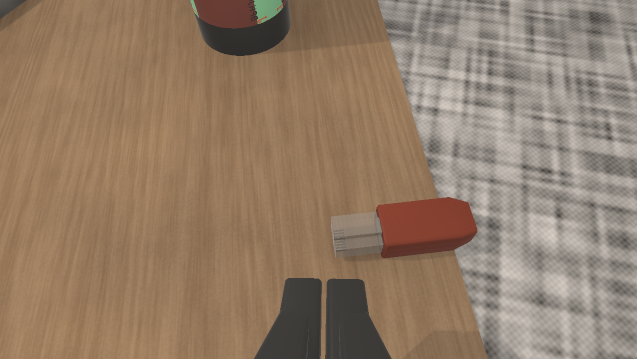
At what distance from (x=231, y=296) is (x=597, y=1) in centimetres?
21.7

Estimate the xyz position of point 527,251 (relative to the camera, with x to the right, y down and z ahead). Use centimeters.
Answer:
(6.9, 2.4, 13.7)

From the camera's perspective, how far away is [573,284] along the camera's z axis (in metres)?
0.131

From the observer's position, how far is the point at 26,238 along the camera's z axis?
0.469 feet

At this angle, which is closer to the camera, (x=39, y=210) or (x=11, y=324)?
(x=11, y=324)

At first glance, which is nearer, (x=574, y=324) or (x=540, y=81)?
(x=574, y=324)

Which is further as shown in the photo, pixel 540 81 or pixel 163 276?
pixel 540 81

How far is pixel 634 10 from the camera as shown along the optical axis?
0.198 m

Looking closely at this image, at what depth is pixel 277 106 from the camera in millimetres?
171

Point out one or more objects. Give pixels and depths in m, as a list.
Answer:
- plug (405,229): 0.128 m

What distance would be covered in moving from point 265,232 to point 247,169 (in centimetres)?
2.7

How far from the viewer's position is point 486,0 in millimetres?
204

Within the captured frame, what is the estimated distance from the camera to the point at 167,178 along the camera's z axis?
154 millimetres

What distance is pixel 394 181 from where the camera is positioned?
15.1 centimetres

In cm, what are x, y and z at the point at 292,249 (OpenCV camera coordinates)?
(-0.9, 2.3, 13.8)

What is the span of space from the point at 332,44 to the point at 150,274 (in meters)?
0.123

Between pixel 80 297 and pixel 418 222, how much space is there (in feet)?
0.360

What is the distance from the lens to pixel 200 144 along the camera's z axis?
0.531ft
